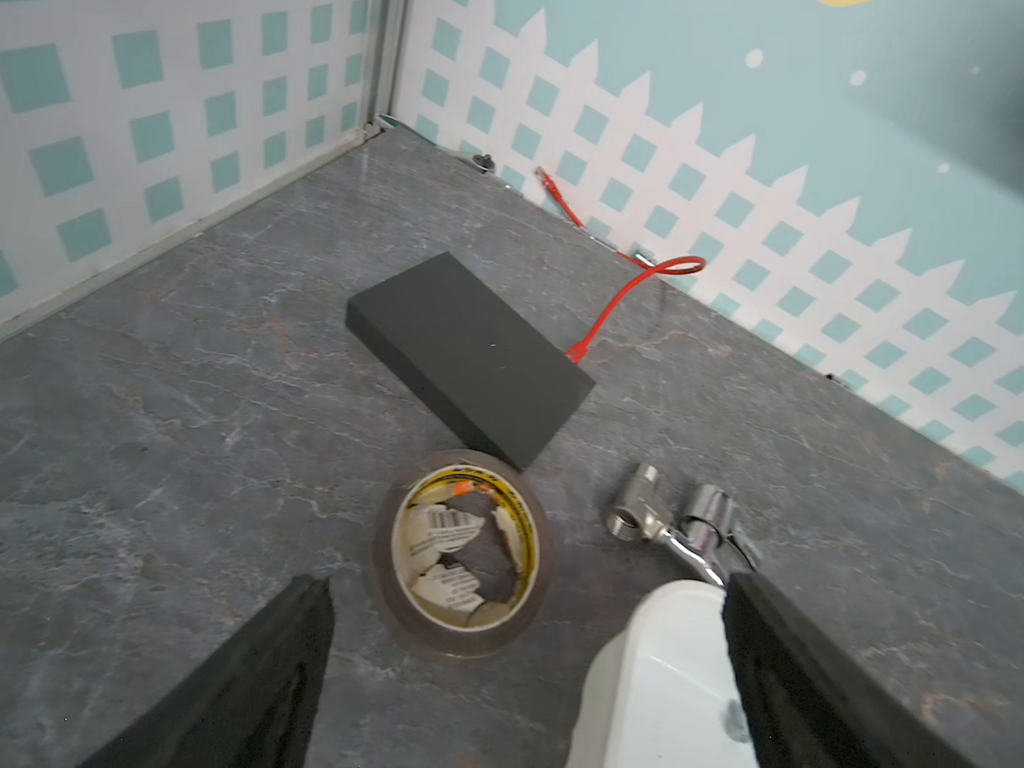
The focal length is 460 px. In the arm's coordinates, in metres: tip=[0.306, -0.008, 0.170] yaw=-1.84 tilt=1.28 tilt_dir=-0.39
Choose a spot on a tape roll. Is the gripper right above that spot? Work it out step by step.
Tape roll: at (457, 633)
Where the gripper would land: (392, 726)
Error right in the image: about 0.022 m
Error up in the image: about 0.031 m
Image right, in the arm's axes = (cos(yaw), sin(yaw)) = (cos(-1.84), sin(-1.84)) = (-0.266, -0.964)
Image up, in the arm's axes = (-sin(yaw), cos(yaw)) = (0.964, -0.266)
Move = error right * image right + error up * image up = 0.022 * (-0.266, -0.964) + 0.031 * (0.964, -0.266) = (0.024, -0.029) m
Target = tip + move = (0.306, -0.008) + (0.024, -0.029) = (0.330, -0.037) m
Length of the move = sqrt(0.024^2 + (-0.029)^2) = 0.038 m
Lined up (within 0.02 m)? 0.038 >= 0.02, so no
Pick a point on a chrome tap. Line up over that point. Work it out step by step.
Chrome tap: at (703, 538)
Where the gripper would land: (392, 726)
Error right in the image: about 0.177 m
Error up in the image: about 0.095 m
Image right, in the arm's axes = (cos(yaw), sin(yaw)) = (cos(-1.84), sin(-1.84)) = (-0.266, -0.964)
Image up, in the arm's axes = (-sin(yaw), cos(yaw)) = (0.964, -0.266)
Move = error right * image right + error up * image up = 0.177 * (-0.266, -0.964) + 0.095 * (0.964, -0.266) = (0.044, -0.196) m
Target = tip + move = (0.306, -0.008) + (0.044, -0.196) = (0.350, -0.204) m
Length of the move = sqrt(0.044^2 + (-0.196)^2) = 0.201 m
Lined up to begin with (within 0.02 m)? 0.201 >= 0.02, so no
